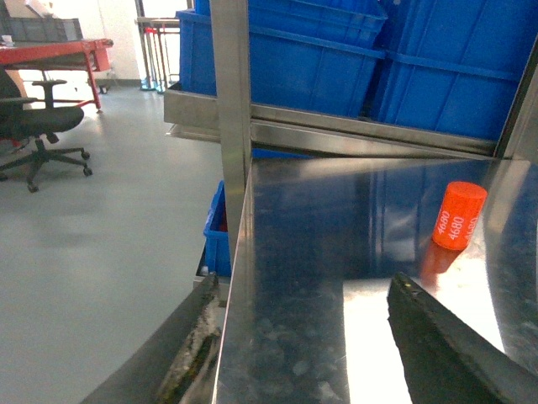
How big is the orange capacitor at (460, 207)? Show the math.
Actual size ≈ 9.4 cm
Edges: (447, 249), (469, 182)
Size in the image = √((469 − 447)² + (249 − 182)²) = 71 px
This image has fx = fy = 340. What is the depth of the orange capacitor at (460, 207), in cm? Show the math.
Depth = focal length × actual size / size in the image = 340 × 9.4 / 71 = 45.0 cm
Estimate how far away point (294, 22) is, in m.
0.743
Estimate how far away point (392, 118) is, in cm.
79.9
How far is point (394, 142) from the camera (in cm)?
76.9
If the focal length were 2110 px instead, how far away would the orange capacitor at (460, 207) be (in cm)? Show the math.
Depth = focal length × actual size / size in the image = 2110 × 9.4 / 71 = 279.4 cm
